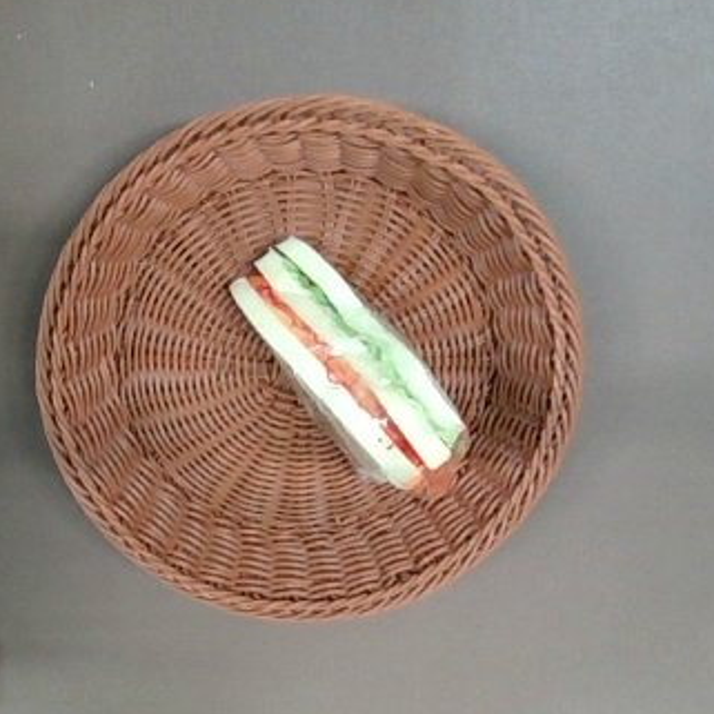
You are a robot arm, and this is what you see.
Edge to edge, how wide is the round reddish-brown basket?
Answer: 287 mm
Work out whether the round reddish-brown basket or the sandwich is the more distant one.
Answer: the round reddish-brown basket
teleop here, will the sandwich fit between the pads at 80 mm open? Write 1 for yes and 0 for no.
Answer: 1
